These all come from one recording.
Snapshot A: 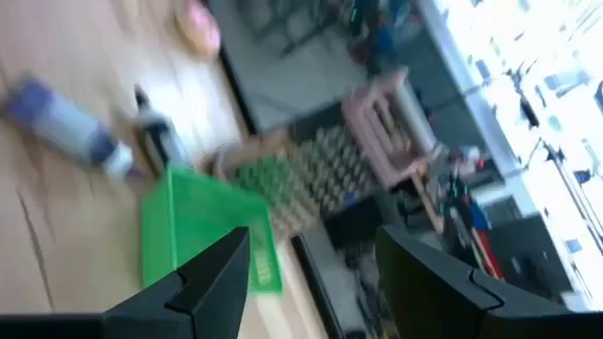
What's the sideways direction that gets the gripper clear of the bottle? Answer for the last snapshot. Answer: right
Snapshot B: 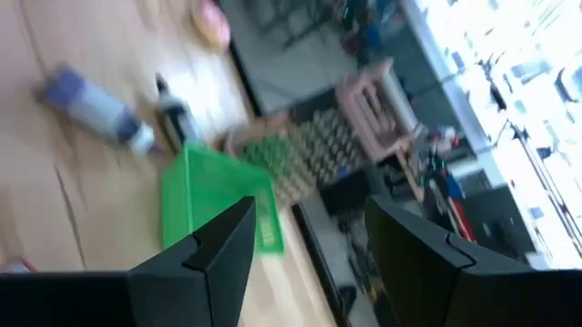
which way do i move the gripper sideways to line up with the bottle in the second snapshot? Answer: left
